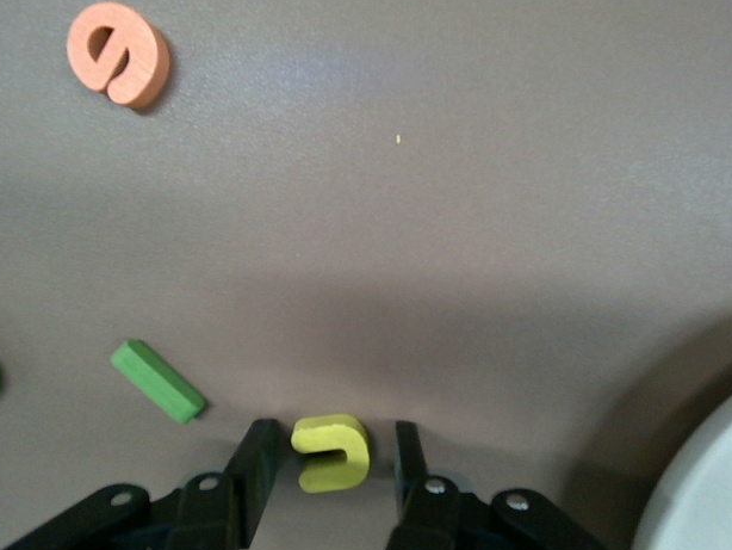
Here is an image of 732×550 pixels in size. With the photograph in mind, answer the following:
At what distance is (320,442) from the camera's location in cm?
14.7

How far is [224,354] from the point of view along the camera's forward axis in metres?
0.150

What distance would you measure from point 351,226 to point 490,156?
4.8 cm

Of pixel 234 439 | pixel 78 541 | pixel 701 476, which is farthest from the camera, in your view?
pixel 234 439

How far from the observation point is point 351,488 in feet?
0.514

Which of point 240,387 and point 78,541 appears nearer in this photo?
point 78,541

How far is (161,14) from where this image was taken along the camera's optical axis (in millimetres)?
136

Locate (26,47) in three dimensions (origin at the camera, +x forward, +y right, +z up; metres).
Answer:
(0.137, -0.101, 0.068)

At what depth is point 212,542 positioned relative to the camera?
89 millimetres

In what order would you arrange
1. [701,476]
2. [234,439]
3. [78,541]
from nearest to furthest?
[78,541] < [701,476] < [234,439]

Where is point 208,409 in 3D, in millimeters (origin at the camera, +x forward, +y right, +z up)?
(153, -53, -45)

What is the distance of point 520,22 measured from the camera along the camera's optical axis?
13.7cm

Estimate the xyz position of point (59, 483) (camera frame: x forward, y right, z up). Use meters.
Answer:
(0.156, -0.106, -0.072)

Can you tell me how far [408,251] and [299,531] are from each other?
104mm

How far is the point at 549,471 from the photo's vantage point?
0.155 metres

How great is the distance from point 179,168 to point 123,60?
33 mm

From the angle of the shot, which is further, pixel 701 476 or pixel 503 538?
pixel 701 476

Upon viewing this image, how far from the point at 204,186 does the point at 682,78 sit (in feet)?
0.489

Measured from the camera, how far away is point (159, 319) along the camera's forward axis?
148mm

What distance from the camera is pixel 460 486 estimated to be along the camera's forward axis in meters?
0.156

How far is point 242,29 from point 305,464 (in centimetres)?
13.8

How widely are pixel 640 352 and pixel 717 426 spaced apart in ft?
0.094

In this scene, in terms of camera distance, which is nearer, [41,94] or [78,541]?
[78,541]
